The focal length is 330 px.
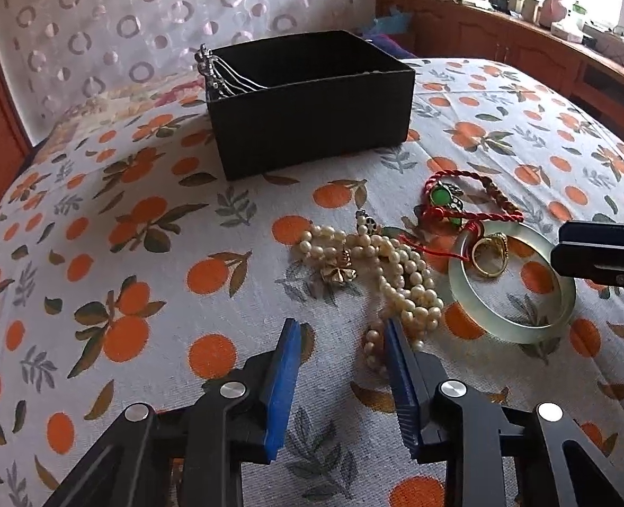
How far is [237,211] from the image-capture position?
0.182 metres

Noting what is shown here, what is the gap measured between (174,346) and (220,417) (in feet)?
0.249

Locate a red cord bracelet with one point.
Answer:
(471, 199)

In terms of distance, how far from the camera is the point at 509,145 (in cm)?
21.5

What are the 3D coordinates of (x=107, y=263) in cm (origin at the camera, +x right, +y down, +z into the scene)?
(-12.1, 0.6, 16.5)

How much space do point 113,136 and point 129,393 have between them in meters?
0.263

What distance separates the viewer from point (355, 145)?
0.674 ft

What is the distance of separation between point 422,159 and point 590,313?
0.472ft

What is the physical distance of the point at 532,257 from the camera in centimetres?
14.6

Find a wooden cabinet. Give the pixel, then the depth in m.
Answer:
[529, 40], 0.915 m

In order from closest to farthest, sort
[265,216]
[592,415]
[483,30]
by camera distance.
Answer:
[592,415]
[265,216]
[483,30]

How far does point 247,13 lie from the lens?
5.131 feet

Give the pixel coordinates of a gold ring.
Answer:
[489,252]

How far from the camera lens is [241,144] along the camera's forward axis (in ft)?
0.595

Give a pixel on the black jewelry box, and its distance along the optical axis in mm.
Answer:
(312, 104), 173 mm

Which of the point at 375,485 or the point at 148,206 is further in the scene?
the point at 148,206

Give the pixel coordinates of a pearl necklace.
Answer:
(397, 273)

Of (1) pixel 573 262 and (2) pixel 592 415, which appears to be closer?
(2) pixel 592 415

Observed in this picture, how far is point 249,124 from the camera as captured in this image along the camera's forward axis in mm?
172

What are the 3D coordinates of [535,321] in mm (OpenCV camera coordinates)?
(103, 33, 124)

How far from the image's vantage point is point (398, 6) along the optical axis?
1548mm

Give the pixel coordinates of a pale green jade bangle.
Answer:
[510, 289]

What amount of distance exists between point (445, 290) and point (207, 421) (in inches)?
4.54
